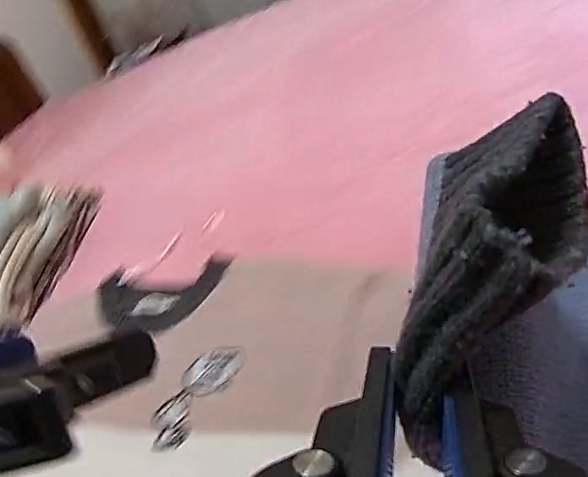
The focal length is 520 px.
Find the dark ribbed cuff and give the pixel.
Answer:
[497,251]

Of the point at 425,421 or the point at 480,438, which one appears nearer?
the point at 480,438

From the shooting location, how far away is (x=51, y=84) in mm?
2238

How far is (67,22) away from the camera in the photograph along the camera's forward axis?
235.5cm

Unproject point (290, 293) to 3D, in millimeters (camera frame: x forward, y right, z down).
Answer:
(388, -3, 41)

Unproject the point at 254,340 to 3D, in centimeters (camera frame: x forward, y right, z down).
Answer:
(37.2, -3.0, 7.3)

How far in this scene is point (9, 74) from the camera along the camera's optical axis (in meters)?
1.867

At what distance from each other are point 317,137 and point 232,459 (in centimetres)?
38.5

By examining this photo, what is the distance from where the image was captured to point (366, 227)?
0.406 metres

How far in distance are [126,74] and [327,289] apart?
1.643 meters

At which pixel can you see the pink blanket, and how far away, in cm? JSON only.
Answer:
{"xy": [413, 82], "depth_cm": 58.5}

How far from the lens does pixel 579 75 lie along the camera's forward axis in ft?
1.410

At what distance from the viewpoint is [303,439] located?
28.6 centimetres

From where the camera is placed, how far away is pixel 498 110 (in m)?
0.449

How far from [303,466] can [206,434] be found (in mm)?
266

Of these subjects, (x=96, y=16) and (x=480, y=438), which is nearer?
(x=480, y=438)

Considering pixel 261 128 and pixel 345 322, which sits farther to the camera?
pixel 261 128

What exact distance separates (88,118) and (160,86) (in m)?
0.331

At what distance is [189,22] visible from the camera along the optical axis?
235.0cm
